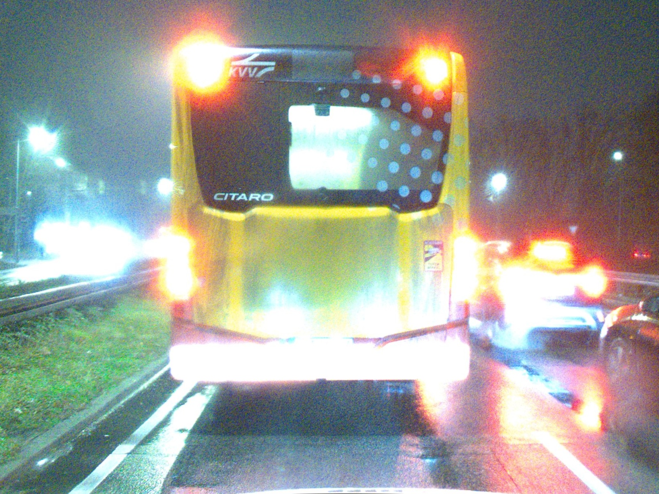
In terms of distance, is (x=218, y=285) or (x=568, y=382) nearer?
(x=218, y=285)

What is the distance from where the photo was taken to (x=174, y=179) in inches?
211

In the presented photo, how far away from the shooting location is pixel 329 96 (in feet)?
17.6

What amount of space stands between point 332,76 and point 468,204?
1.49m

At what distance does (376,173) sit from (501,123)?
1.05 m

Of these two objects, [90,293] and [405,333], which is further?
[90,293]

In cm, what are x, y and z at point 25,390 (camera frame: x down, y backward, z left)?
(124, -609, 275)

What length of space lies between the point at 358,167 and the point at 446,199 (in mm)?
760

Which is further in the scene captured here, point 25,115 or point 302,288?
point 25,115

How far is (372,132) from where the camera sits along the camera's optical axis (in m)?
5.43

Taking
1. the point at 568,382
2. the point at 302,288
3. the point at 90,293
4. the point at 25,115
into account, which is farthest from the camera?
the point at 25,115

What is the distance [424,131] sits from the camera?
540 centimetres

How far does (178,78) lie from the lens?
5347 millimetres

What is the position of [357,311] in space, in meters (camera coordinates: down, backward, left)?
(0.49, -5.36, -0.22)

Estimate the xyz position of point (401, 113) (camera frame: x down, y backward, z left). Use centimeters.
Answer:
(-103, -537, -58)

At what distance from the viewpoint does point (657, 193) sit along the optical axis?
120ft

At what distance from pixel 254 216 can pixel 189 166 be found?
0.65 m

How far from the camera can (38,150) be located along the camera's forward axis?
63.1 m

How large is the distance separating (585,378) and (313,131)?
459cm

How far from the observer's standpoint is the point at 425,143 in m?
5.39

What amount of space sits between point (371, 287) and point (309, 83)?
5.38 feet

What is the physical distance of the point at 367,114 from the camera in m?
5.33

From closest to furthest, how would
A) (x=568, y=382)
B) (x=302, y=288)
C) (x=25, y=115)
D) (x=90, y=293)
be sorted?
(x=302, y=288)
(x=568, y=382)
(x=90, y=293)
(x=25, y=115)
